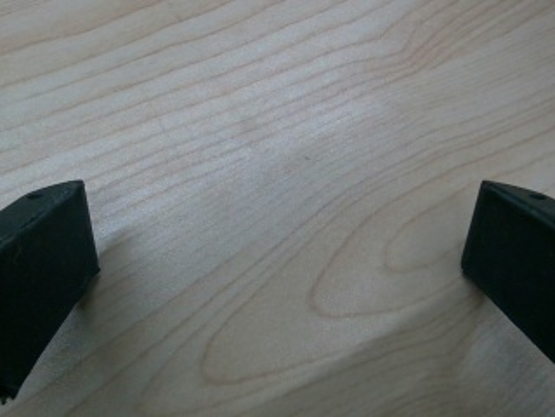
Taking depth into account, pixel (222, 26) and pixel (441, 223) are 9 centimetres apart.
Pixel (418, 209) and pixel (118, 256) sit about 8 centimetres from each other.
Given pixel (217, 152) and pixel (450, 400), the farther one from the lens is pixel (217, 152).
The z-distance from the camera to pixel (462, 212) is 10 centimetres.
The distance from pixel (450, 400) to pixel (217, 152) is 8 centimetres.
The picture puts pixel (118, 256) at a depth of 9 centimetres.
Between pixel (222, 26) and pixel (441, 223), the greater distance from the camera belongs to pixel (222, 26).
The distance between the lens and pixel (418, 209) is 10 centimetres.
